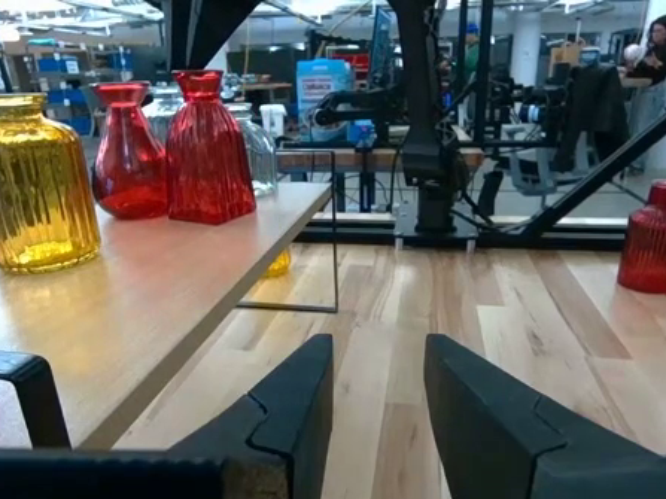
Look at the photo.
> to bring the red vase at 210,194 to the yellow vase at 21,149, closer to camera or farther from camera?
closer
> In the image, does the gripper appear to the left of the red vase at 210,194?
no
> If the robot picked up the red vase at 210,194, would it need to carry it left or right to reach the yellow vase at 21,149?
left
